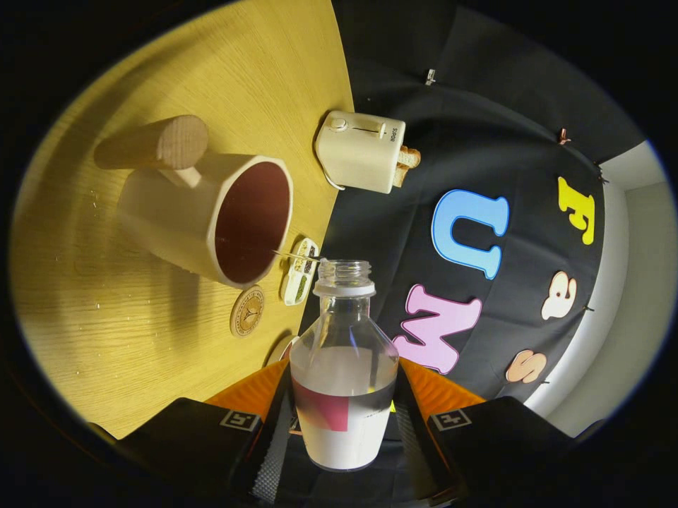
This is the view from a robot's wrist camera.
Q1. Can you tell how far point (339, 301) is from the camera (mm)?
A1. 114 mm

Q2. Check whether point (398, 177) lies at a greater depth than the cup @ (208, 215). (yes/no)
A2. yes

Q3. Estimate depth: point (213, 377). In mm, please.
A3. 238 mm

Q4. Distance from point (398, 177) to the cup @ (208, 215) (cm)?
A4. 46.3 cm

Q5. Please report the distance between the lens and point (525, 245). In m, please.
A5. 0.648 m

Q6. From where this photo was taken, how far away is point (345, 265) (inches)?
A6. 4.6 in

